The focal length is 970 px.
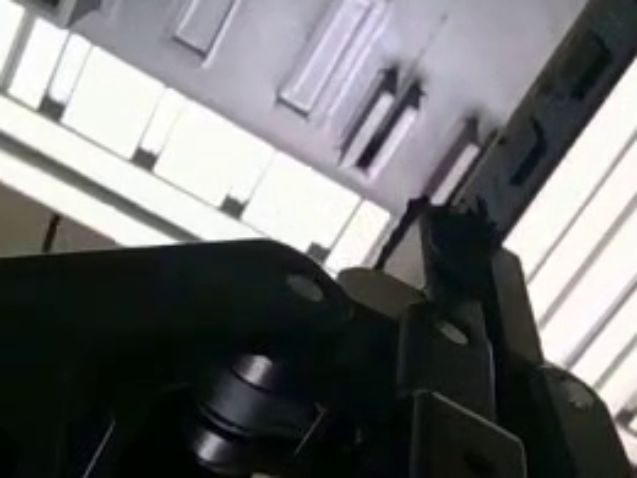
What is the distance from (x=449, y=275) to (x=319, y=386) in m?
0.039

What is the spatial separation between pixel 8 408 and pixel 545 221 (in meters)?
0.335

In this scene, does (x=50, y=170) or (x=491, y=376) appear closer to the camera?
(x=491, y=376)

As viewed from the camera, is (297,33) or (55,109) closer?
(297,33)

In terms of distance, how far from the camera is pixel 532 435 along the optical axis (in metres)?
0.113

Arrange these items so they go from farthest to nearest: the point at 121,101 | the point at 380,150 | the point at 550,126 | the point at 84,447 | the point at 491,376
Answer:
the point at 121,101
the point at 380,150
the point at 550,126
the point at 491,376
the point at 84,447

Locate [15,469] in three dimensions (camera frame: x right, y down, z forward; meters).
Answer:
(-0.022, 0.017, 0.073)

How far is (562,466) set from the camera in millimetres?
104

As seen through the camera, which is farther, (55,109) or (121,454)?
(55,109)

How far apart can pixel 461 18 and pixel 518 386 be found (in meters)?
0.253

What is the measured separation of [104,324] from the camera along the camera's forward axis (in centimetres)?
9.1

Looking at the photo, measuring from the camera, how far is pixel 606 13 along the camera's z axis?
0.147m

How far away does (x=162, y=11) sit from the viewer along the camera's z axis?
1.197ft

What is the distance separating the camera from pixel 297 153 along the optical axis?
0.382 metres

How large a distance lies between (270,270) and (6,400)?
0.129 ft

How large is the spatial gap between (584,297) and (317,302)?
0.314 m

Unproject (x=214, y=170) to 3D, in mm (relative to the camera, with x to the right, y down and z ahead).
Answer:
(-41, -27, 398)

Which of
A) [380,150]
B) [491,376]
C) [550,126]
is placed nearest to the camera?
[491,376]

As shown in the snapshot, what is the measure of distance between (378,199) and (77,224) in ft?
0.443

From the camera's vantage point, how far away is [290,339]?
10.3cm

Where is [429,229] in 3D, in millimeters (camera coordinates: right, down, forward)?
(17, -1, 150)

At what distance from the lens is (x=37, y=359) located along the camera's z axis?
84mm

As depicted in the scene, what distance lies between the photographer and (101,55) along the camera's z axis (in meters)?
0.382
